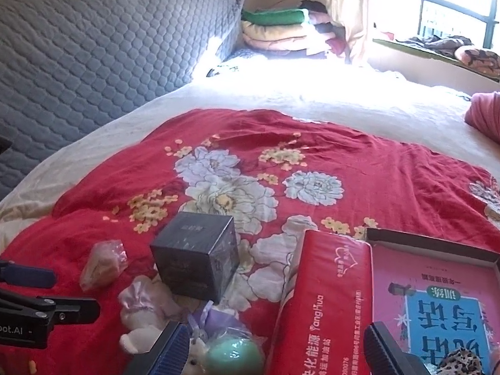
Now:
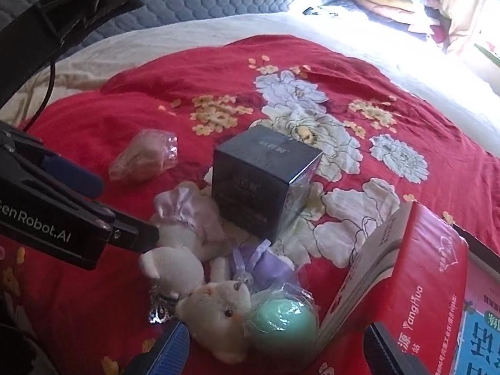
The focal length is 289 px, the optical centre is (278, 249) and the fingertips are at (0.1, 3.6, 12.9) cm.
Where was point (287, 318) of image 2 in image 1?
[233, 352]
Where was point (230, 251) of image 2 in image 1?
[186, 318]
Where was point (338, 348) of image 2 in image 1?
[268, 361]
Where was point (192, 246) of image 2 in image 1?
[155, 323]
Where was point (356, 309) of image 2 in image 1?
[277, 330]
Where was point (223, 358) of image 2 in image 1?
out of view
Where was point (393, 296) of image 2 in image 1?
[297, 310]
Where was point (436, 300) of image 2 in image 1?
[340, 300]
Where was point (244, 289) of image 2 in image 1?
[200, 342]
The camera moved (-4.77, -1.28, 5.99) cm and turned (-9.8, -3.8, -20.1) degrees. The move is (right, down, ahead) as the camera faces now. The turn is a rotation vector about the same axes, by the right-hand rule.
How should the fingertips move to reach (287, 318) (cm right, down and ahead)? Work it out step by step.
Match in image 1: (233, 352)
Lens distortion: too large to triangulate
Depth by eye ≈ 17.2 cm
Right of the camera = (x - centre x) × depth / focal length = (287 - 278) × 17.2 / 289 = 0.5 cm
Down from the camera = (y - centre y) × depth / focal length = (318 - 249) × 17.2 / 289 = 4.1 cm
Offset = (right, down, depth) - fingertips = (0.5, 4.1, 17.2) - (0.1, 3.6, 12.9) = (0.4, 0.5, 4.3) cm
Between the fingers? no
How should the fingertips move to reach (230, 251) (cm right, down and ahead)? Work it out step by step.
Match in image 1: (186, 318)
Lens distortion: too large to triangulate
Depth by eye ≈ 23.8 cm
Right of the camera = (x - centre x) × depth / focal length = (230 - 278) × 23.8 / 289 = -4.0 cm
Down from the camera = (y - centre y) × depth / focal length = (251 - 249) × 23.8 / 289 = 0.2 cm
Offset = (right, down, depth) - fingertips = (-4.0, 0.2, 23.8) - (0.1, 3.6, 12.9) = (-4.1, -3.4, 10.9) cm
Between the fingers? no
